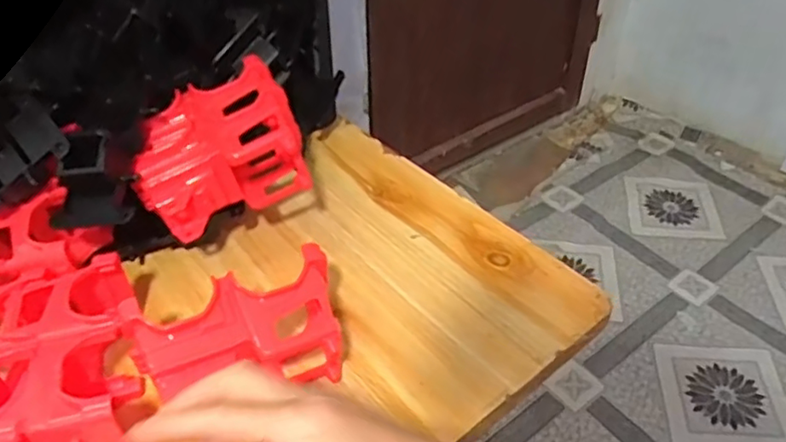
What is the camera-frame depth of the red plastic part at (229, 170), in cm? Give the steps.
Opposite edges: (134, 188), (293, 116)
Actual span across the line of sight ≈ 16.0 cm
Span in pixels = √((293 - 134)² + (188 - 116)²) = 175 px
Focal length ≈ 610 px
Depth = focal length · actual span / span in pixels = 610 · 16.0 / 175 = 55.8 cm
